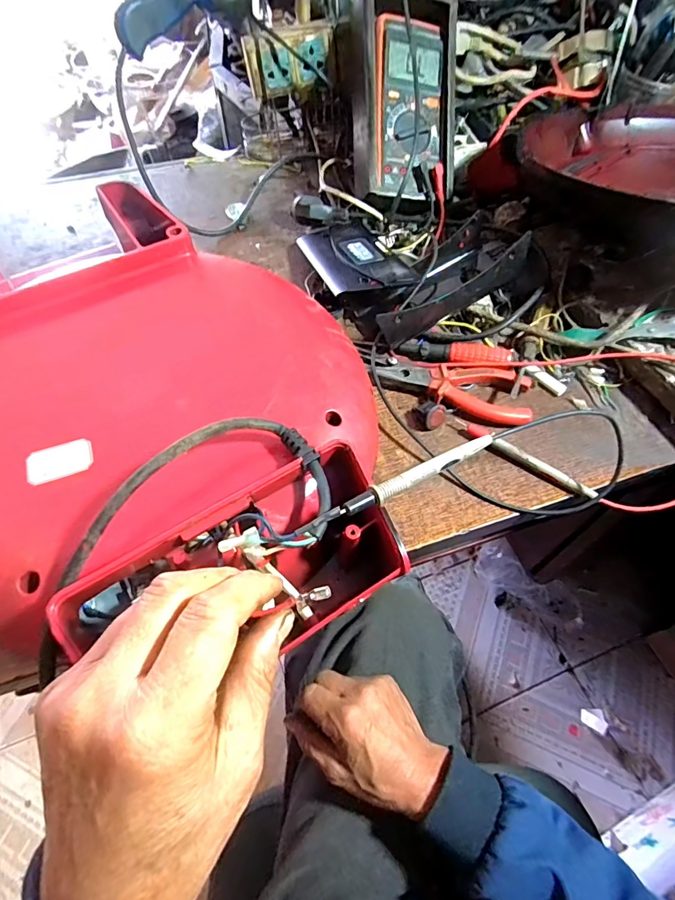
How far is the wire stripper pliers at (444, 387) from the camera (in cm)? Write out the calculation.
Edge pixels: (375, 370), (516, 377)
Actual span across the line of sight ≈ 12.3 cm
Span in pixels = √((516 − 375)² + (377 − 370)²) = 141 px
Focal length ≈ 450 px
Depth = focal length × actual span ÷ span in pixels = 450 × 12.3 ÷ 141 = 39.3 cm
